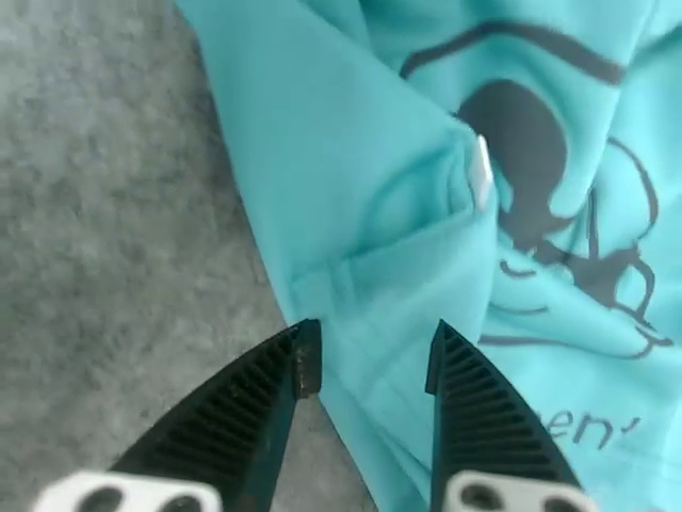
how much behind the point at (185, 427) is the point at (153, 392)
2.4 inches

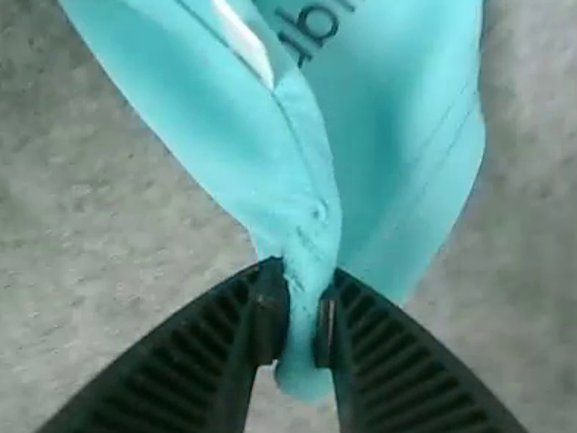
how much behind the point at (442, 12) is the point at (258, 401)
2.8 inches

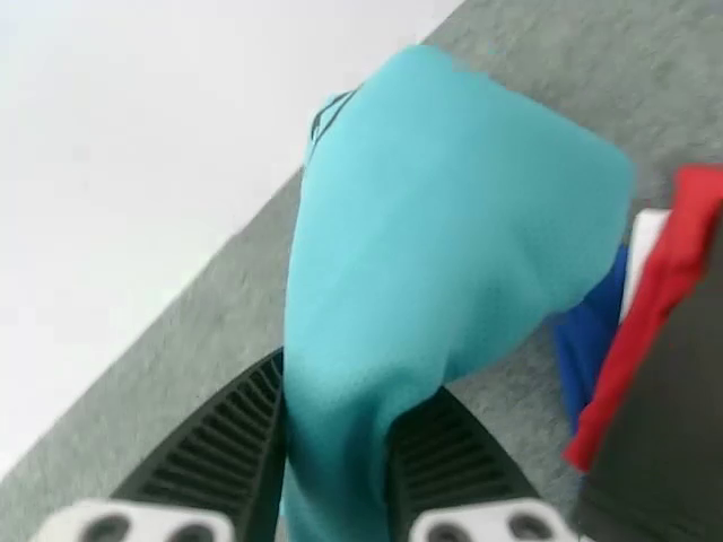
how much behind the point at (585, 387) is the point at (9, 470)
6.8 inches

